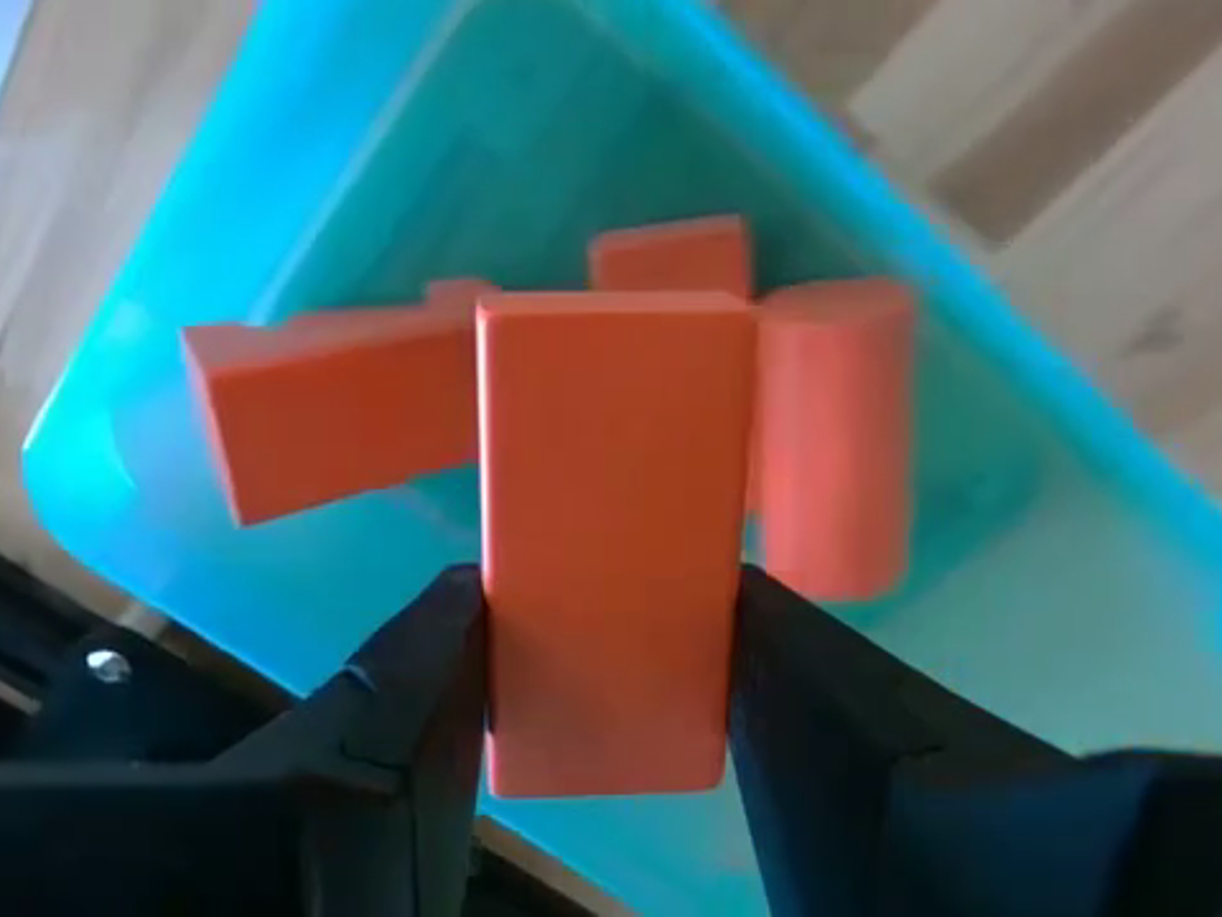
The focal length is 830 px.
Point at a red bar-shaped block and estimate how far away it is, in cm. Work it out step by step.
Position in the image: (614, 378)
Edge pixels: (484, 545), (739, 545)
Size in pixels = 739 − 484 = 255 px
True size ≈ 2.8 cm
Distance from the camera = focal length × true size ÷ size in pixels = 830 × 2.8 ÷ 255 = 9.1 cm
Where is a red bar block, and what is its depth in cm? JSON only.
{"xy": [836, 327], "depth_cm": 15.2}
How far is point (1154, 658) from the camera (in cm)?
20.7
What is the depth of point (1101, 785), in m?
0.044
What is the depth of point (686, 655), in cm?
9.5
